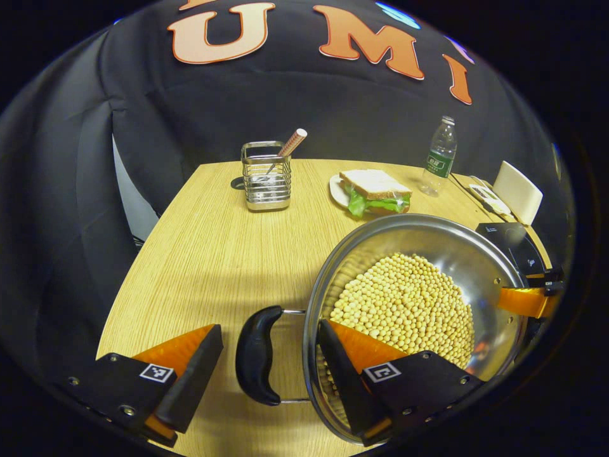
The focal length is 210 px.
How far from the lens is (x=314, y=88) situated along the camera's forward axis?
41.6 cm

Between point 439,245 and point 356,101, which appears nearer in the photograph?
point 439,245

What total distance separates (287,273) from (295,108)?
19.22 inches

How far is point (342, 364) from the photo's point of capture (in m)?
0.085

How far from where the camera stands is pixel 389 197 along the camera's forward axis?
0.271 m

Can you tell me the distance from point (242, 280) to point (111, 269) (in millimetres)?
640

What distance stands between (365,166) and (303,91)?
0.277m

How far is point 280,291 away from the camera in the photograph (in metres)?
0.181

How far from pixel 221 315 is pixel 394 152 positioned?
588mm

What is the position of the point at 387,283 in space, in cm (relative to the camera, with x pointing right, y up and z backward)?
(8.6, -6.1, -18.8)

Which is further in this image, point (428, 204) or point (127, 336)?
point (428, 204)

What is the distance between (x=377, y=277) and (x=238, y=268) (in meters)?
0.145

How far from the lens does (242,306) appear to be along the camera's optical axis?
16.4cm

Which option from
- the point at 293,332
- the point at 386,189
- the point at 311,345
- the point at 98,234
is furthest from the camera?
the point at 98,234

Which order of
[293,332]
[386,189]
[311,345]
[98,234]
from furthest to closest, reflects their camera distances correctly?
[98,234]
[386,189]
[293,332]
[311,345]

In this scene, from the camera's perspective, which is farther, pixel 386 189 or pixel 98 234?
pixel 98 234

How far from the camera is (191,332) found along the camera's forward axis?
10.6cm

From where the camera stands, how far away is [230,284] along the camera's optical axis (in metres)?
0.181

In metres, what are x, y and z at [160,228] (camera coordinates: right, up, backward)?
(-0.207, 0.000, -0.240)

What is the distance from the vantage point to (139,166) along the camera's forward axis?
0.495m

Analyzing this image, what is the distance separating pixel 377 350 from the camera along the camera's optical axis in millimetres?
95

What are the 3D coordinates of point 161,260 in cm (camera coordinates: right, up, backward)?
(-16.6, -4.3, -19.3)

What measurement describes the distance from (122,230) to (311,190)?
0.642m
